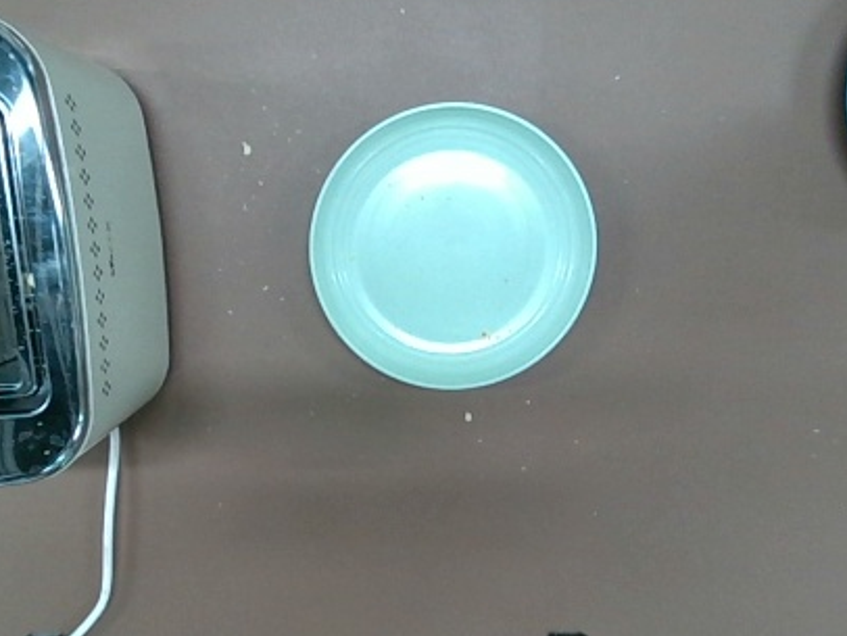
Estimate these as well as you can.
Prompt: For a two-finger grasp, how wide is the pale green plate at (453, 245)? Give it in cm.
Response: 19.9

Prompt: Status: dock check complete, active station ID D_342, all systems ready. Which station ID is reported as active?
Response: D_342

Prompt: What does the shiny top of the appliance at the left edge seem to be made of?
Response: It seems to be made of polished, chrome-like metal.

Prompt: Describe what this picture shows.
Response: A round pale green plate sits on a brownish surface scattered with crumbs, with part of a toaster and its white cord at the left and a dark object just peeking in at the right edge.

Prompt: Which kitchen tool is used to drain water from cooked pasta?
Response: A colander

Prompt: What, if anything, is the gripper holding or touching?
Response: The gripper doesn't appear to be holding or touching anything.

